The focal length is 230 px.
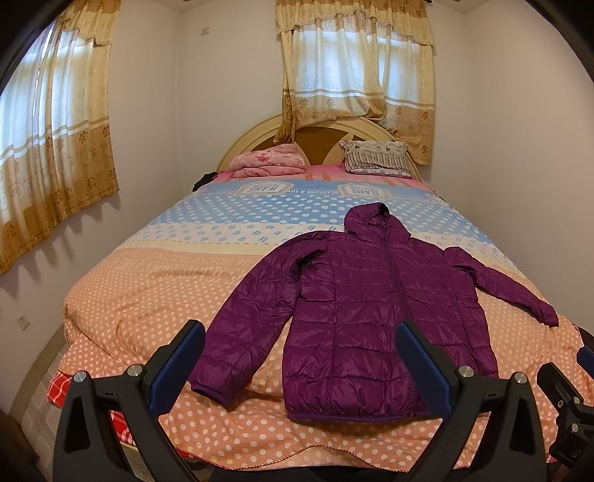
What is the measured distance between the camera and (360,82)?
4.782ft

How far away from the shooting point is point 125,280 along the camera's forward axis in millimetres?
524

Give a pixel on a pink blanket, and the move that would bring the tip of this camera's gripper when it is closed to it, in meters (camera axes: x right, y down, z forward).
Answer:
(269, 165), offset (-0.212, -0.682, 1.410)

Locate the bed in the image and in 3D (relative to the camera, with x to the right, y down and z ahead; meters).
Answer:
(149, 297), at (-0.375, 0.102, 0.477)

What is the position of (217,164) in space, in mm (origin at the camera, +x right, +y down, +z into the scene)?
(-812, -911, 2036)

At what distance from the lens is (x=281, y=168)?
1.537m

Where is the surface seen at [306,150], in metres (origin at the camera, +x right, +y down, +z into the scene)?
(0.058, -0.925, 1.855)

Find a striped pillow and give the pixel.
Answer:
[377,161]

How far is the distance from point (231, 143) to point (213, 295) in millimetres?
1888

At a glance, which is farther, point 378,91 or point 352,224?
point 378,91

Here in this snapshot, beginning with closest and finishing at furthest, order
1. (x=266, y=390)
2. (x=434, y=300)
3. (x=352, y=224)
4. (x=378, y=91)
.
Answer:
1. (x=266, y=390)
2. (x=434, y=300)
3. (x=352, y=224)
4. (x=378, y=91)

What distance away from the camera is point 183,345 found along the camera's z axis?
8.4 centimetres

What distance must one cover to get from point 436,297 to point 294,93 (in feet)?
6.198

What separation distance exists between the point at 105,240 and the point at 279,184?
1.371 meters

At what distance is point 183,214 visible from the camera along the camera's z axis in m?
0.953

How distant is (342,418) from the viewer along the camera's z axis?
10.41 inches

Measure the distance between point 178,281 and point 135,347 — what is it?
216mm

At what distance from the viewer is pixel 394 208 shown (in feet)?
3.209

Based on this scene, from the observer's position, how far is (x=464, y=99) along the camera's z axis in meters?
1.300

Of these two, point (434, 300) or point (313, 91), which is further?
point (313, 91)
